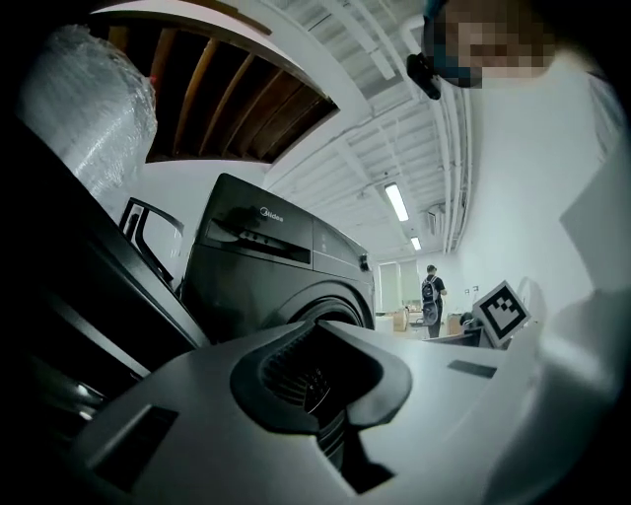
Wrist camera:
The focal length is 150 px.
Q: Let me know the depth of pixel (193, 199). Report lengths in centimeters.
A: Depth: 122.4 centimeters.
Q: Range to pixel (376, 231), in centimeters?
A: Pixel (376, 231) sits about 398.9 centimeters away.
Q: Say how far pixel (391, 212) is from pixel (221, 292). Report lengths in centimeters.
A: 321.3 centimeters or so.
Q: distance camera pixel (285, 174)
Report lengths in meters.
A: Maybe 2.031 meters.
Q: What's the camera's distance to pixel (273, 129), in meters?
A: It's about 1.383 meters away.
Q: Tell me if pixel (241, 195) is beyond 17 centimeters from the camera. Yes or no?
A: yes
